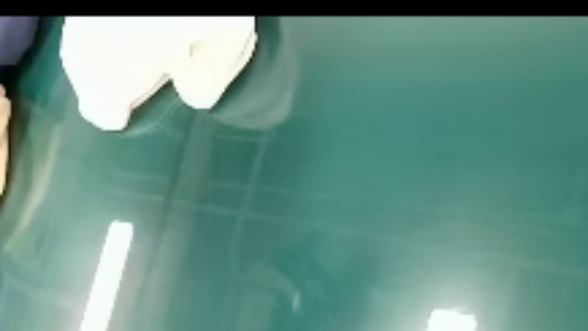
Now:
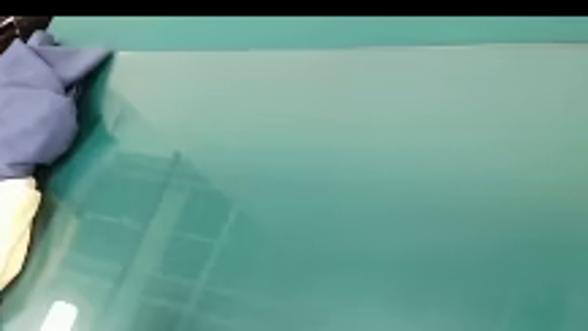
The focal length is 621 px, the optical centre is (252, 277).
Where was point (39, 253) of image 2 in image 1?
[21, 170]
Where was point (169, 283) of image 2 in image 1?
[155, 182]
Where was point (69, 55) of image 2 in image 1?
out of view
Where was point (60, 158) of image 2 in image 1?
[26, 55]
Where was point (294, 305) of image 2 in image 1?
[296, 186]
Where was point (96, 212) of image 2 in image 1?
[70, 112]
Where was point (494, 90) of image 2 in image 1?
out of view
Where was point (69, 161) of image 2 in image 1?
[36, 57]
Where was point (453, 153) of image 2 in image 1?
out of view
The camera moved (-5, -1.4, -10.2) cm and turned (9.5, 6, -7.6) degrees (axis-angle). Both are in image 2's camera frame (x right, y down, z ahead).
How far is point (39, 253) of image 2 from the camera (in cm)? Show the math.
Same point in image 1: (21, 170)
Lens distortion: small
Corrected for the turn = (21, 170) rotated by (-9.5, -6, 7.6) degrees = (-41, 237)
Shift in x = -41 − 39 = -80 px
Pixels from centre = -41 − 252 = -293 px
Depth = (focal length × move right − pixels from centre × move ahead) / shift = (621 × (-5) − (-293) × (-10.2)) / (-80) = (-3105 − 2988.6) / (-80) = -6093.6 / (-80) = 76.2 cm
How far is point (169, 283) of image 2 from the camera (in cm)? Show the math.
Same point in image 1: (155, 182)
Lens distortion: small
Corrected for the turn = (155, 182) rotated by (-9.5, -6, 7.6) degrees = (96, 268)
Shift in x = 96 − 169 = -73 px
Pixels from centre = 96 − 252 = -156 px
Depth = (focal length × move right − pixels from centre × move ahead) / shift = (621 × (-5) − (-156) × (-10.2)) / (-73) = (-3105 − 1591.2) / (-73) = -4696.2 / (-73) = 64.3 cm
